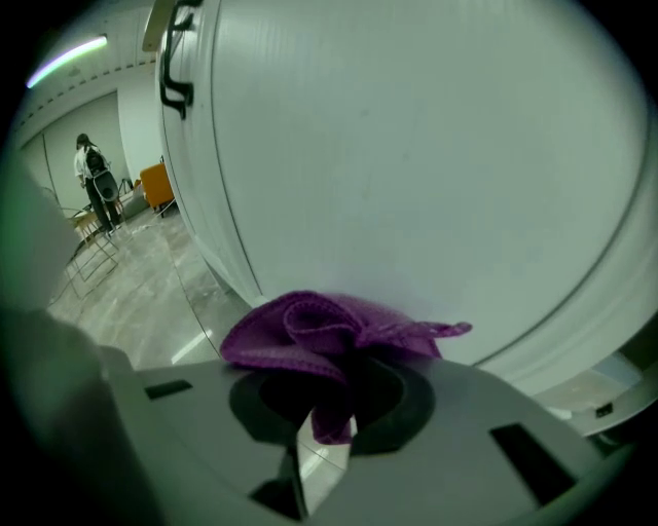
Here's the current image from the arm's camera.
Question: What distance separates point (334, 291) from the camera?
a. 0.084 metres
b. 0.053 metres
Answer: a

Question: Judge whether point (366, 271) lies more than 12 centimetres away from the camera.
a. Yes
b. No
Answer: b

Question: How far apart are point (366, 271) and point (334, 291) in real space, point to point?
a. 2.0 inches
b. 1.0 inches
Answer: b

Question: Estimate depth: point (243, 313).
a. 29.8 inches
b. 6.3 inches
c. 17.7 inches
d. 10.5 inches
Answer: c

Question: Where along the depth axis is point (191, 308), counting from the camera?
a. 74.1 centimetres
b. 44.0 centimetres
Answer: b

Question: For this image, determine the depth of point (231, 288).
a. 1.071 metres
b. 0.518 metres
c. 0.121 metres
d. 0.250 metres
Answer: b

